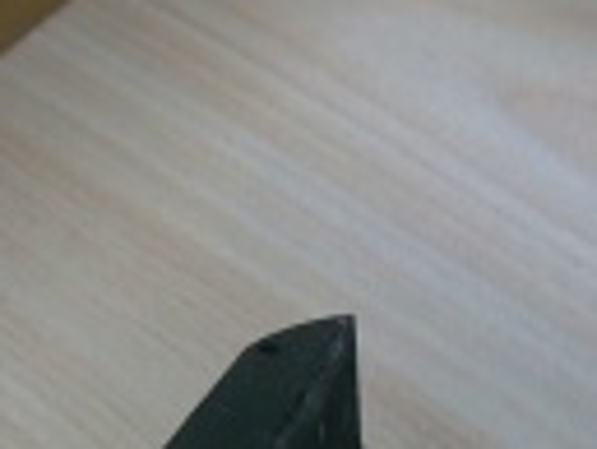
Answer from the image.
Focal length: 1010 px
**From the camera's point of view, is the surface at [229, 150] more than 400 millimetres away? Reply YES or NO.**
NO

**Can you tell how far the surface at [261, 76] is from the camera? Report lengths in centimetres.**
19.1 centimetres

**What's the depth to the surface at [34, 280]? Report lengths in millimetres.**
176 millimetres

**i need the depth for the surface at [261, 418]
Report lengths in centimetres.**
8.0 centimetres

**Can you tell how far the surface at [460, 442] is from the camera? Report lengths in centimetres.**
14.0 centimetres

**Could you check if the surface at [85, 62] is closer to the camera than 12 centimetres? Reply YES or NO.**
NO

